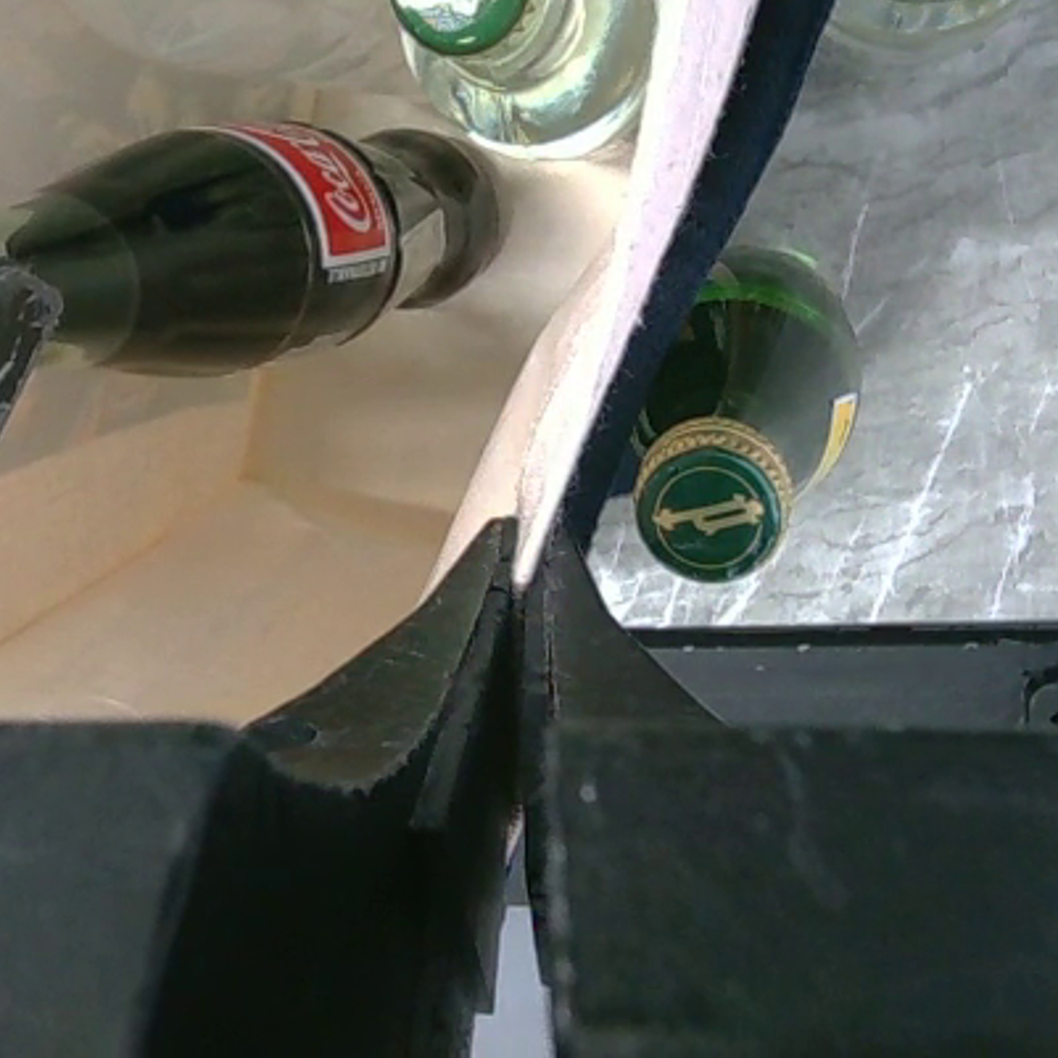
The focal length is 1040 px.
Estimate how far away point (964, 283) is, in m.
0.340
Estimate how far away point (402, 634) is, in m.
0.100
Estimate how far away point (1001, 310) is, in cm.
33.9
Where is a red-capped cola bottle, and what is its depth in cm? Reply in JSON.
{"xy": [212, 251], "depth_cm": 20.8}
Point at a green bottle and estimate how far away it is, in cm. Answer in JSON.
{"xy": [774, 320], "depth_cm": 25.5}
